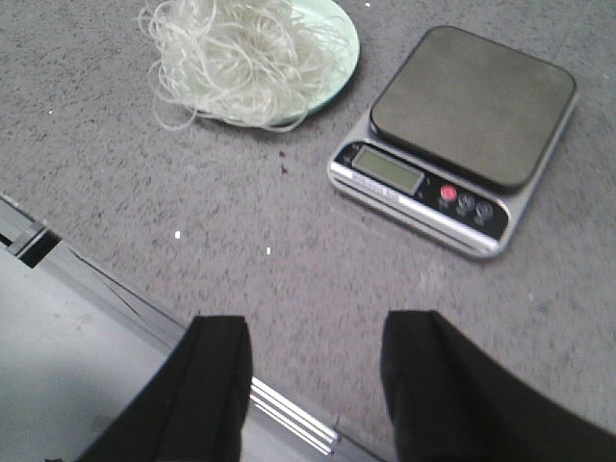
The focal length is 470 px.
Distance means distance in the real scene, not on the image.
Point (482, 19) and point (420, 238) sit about 26.7 cm from each other.
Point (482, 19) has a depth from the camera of 49.1 cm.
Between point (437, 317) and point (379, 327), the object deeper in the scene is point (379, 327).
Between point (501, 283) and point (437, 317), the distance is 27.1 cm.
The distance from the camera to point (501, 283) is 35.2 cm.
